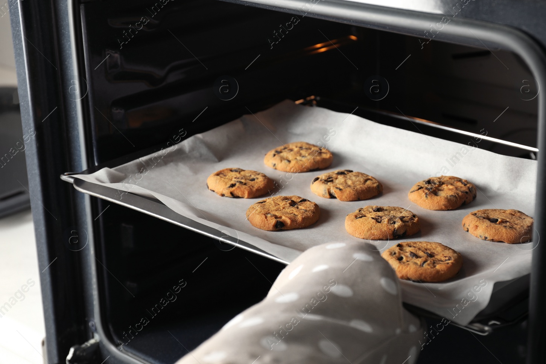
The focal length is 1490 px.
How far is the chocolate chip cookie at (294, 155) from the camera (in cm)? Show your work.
Edge pixels: (263, 160), (332, 154)
Real span ~ 6.4 cm
Apparent span = sqrt((332 - 263)**2 + (160 - 154)**2) = 69 px
Depth = focal length * real span / apparent span = 1490 * 6.4 / 69 = 138.2 cm
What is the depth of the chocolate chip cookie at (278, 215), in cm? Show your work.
Edge pixels: (246, 216), (319, 210)
Real span ~ 6.3 cm
Apparent span = sqrt((319 - 246)**2 + (216 - 210)**2) = 73 px
Depth = focal length * real span / apparent span = 1490 * 6.3 / 73 = 128.6 cm
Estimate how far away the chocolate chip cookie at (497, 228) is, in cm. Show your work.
Edge pixels: (462, 220), (532, 229)
Real span ~ 5.9 cm
Apparent span = sqrt((532 - 462)**2 + (229 - 220)**2) = 71 px
Depth = focal length * real span / apparent span = 1490 * 5.9 / 71 = 123.8 cm
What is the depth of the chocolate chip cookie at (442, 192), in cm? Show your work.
Edge pixels: (408, 193), (476, 193)
Real span ~ 6.0 cm
Apparent span = 476 - 408 = 68 px
Depth = focal length * real span / apparent span = 1490 * 6.0 / 68 = 131.5 cm
